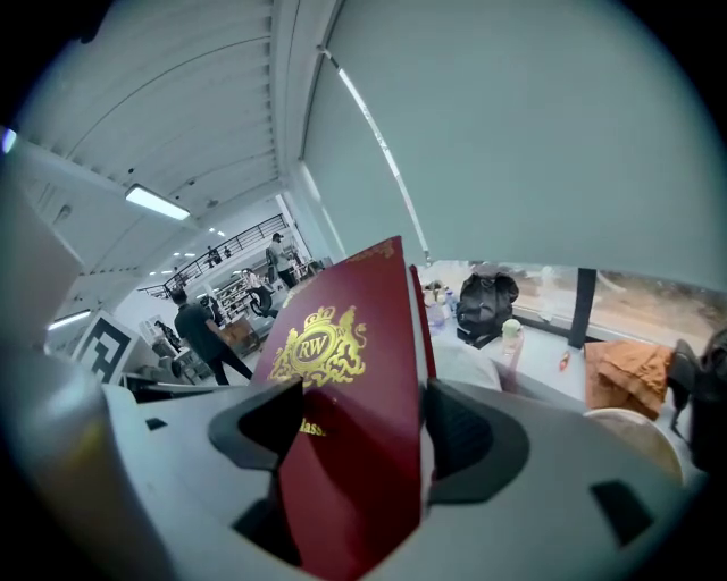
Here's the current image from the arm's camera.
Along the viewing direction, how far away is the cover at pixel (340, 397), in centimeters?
8.3 centimeters

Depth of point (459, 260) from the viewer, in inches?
33.2 inches

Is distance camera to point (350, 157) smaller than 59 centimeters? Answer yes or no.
no

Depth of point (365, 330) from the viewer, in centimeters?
10.1 centimeters

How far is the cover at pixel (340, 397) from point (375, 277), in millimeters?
79 millimeters

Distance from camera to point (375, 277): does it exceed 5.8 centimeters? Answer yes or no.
yes

